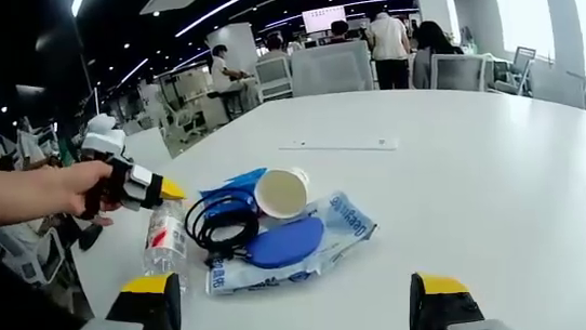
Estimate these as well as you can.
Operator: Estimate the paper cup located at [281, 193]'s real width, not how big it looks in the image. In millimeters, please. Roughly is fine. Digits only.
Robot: 79
